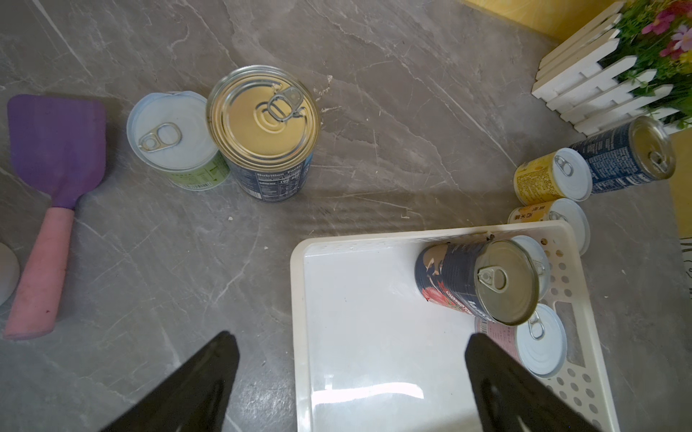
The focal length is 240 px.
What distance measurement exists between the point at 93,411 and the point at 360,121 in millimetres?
396

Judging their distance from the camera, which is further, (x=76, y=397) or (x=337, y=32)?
(x=337, y=32)

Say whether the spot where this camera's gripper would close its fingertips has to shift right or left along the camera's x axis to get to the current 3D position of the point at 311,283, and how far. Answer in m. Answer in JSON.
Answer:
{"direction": "left", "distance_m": 0.043}

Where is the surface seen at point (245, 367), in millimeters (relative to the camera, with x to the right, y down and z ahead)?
(-107, 154, 252)

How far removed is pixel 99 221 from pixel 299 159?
0.219 metres

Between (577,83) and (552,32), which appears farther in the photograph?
(552,32)

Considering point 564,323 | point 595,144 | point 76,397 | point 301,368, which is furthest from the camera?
point 595,144

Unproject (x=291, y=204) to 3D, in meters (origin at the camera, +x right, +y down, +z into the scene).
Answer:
(-0.068, -0.006, 0.295)

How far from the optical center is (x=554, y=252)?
30.8 centimetres

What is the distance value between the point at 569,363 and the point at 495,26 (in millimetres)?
529

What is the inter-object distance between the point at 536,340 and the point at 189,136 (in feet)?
1.381

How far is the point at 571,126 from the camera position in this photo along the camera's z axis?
0.463 metres

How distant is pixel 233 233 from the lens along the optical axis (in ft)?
0.891

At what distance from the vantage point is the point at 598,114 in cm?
42.8

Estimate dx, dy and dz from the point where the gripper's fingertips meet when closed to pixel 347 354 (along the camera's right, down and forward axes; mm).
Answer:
(-1, 106, 183)

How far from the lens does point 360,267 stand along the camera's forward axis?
300 millimetres

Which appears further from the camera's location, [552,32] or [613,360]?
[552,32]

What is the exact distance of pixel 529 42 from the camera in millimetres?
477

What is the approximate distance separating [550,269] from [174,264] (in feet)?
1.470

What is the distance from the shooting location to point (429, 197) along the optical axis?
348mm

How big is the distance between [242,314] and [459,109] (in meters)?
0.415

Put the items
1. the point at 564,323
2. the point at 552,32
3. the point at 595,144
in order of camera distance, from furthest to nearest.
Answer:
the point at 552,32
the point at 595,144
the point at 564,323

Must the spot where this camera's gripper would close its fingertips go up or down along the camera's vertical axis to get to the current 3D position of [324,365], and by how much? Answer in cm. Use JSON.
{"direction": "down", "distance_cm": 11.3}

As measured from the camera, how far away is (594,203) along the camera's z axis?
44.2cm

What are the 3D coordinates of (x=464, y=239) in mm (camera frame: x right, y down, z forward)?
(128, 31, 266)

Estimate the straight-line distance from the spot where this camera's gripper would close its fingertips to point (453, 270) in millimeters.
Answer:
186

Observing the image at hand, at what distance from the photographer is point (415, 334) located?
0.996 feet
